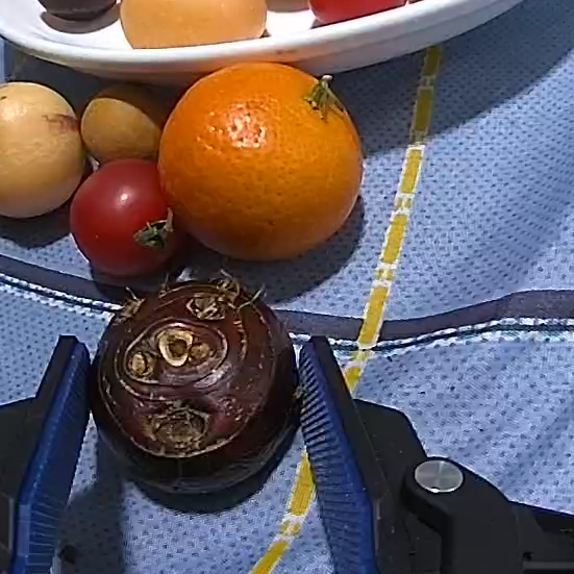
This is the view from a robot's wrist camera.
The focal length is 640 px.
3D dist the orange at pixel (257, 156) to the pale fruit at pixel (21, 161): 7.1 cm
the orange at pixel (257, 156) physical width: 4.4 cm
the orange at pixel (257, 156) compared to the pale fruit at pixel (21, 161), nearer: the orange
